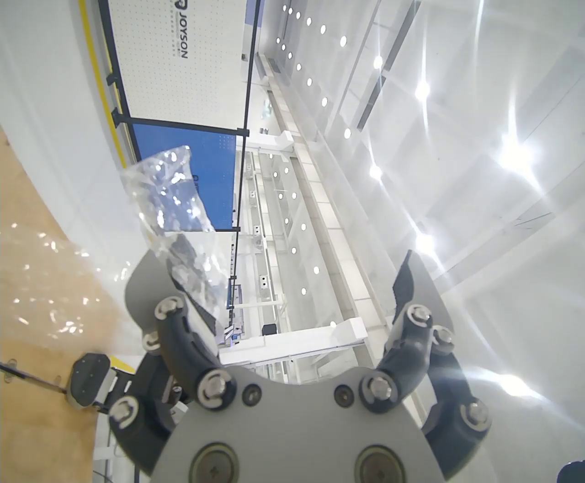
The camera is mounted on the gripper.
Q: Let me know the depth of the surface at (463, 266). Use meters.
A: Around 6.161m
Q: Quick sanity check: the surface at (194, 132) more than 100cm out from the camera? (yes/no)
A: Yes
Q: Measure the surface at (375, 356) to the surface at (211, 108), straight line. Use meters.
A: Around 8.085m
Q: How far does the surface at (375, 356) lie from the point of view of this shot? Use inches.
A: Around 284.8in
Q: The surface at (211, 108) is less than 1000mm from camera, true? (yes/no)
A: No
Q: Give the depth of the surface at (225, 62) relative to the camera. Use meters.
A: Around 1.709m
